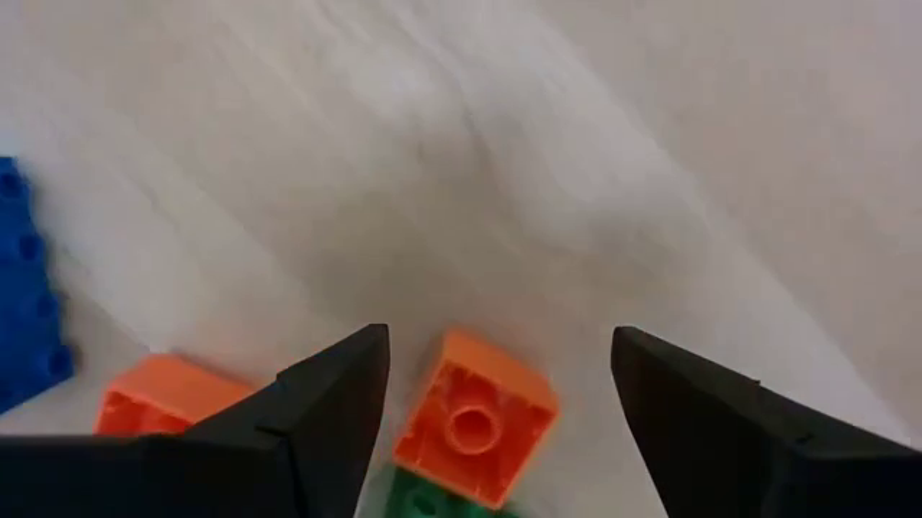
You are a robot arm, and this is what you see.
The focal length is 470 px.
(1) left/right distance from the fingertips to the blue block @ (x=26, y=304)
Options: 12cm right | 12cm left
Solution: 12cm left
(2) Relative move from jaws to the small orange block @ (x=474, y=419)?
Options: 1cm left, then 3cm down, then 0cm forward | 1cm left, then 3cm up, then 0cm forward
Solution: 1cm left, then 3cm down, then 0cm forward
